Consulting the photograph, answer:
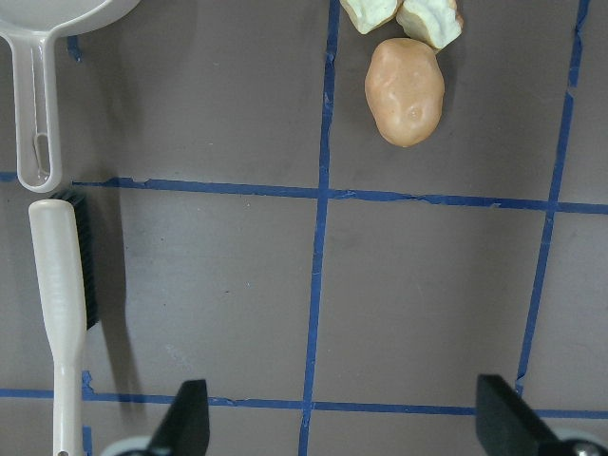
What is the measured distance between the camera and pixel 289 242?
45.4cm

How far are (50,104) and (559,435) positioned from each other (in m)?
0.624

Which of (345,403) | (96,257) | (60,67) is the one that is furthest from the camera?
(345,403)

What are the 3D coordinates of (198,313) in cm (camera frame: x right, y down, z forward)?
(-11.4, 9.0, 46.9)

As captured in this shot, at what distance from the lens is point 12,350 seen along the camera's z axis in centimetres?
47.3

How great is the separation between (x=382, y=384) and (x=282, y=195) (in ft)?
0.779

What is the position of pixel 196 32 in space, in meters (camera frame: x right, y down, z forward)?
(-0.102, -0.182, 0.411)

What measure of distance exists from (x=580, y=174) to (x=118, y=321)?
502mm

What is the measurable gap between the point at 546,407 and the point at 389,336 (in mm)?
204

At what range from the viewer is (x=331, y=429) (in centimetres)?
50.1

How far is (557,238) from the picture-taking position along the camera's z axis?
18.09 inches

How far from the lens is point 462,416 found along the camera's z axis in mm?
501

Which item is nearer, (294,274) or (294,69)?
(294,69)

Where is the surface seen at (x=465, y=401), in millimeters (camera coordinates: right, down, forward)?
(179, 195, 497)

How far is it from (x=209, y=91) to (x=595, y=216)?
41.0 cm

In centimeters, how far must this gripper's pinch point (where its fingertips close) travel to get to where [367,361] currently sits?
34.0

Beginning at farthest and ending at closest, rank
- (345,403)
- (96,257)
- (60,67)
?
(345,403) > (96,257) > (60,67)

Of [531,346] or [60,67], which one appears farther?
[531,346]

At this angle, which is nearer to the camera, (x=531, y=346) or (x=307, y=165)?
(x=307, y=165)

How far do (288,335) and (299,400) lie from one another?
7.9cm

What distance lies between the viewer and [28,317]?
46.6cm

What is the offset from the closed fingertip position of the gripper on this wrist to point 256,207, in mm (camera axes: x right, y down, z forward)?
(-61, -78, 286)

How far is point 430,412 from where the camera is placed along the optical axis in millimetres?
498

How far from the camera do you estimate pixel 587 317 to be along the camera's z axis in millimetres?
479

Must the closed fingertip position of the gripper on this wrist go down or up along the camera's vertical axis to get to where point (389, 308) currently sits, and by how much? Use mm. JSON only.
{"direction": "down", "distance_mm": 28}

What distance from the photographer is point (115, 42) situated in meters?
0.412

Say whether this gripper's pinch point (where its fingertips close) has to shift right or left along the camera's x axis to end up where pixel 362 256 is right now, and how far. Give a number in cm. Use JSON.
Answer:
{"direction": "right", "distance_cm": 4.7}
